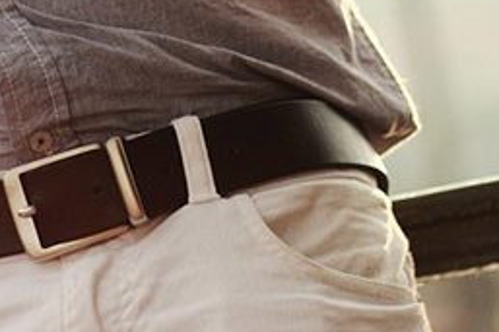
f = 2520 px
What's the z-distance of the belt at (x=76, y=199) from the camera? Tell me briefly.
Around 1.25m.
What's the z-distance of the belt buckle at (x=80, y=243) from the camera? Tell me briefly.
It's 1.26m away.
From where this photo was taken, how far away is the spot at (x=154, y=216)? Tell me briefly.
The spot at (x=154, y=216) sits about 1.26m away.
